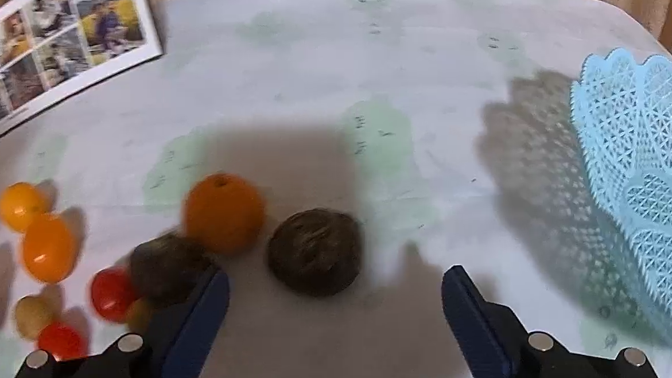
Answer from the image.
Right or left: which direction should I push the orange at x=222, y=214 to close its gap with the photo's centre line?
Right
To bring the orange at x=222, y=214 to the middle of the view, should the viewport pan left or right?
Left
